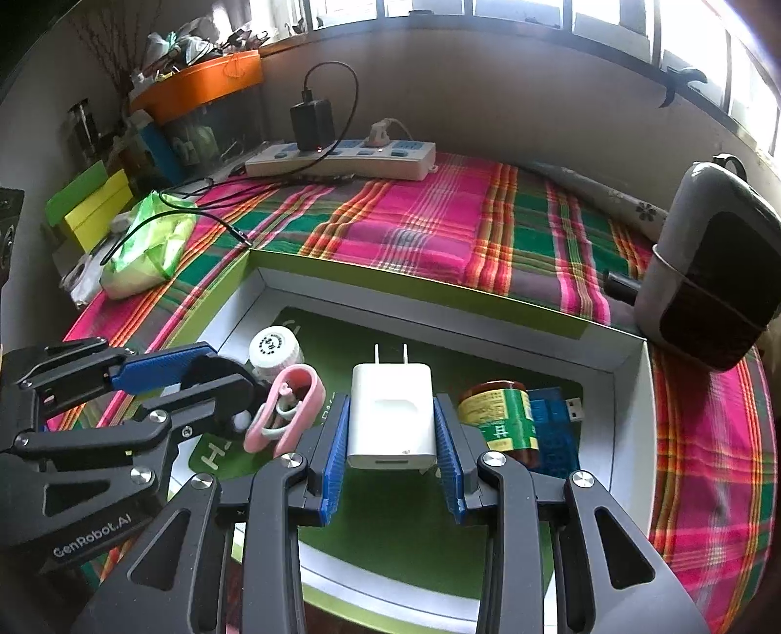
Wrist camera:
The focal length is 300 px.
1. dist the shallow cardboard tray seen at column 629, row 413 to the smooth white charger seen at column 392, row 413? No need to be exact. Say it as you would aloud.
One hundred twenty-one millimetres
2. How wide is the smooth white charger seen at column 392, row 413, for grasping purposes? No need to be exact. Say it as you would aloud.
Thirty-one millimetres
3. I need the actual distance from the can seen at column 500, row 413 to the plaid cloth seen at column 420, row 229, not the on-screen one. No need to be exact. Say it as you would aloud.
One hundred seventy-five millimetres
